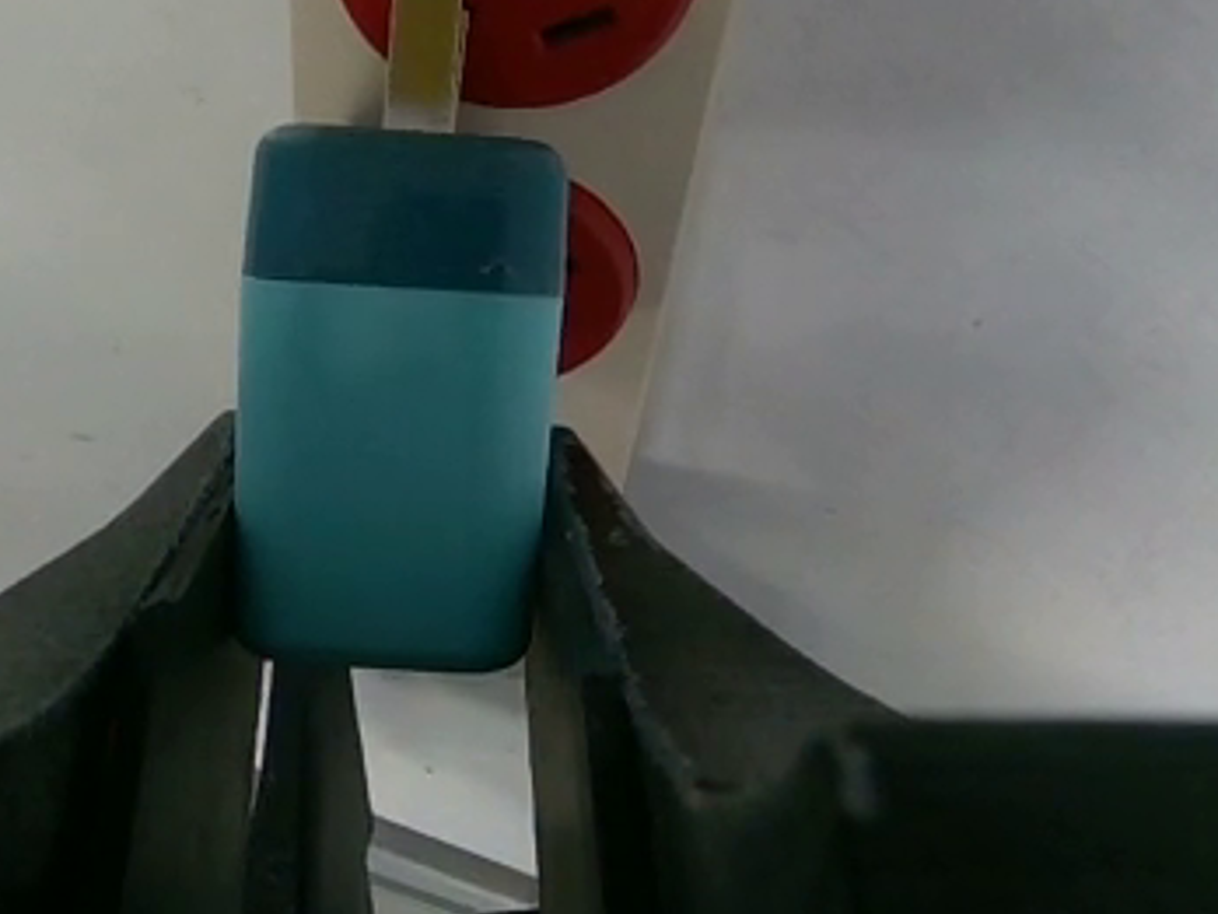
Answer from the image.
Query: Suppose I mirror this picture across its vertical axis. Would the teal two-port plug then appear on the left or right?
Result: Right.
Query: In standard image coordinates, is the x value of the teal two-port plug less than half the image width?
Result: Yes.
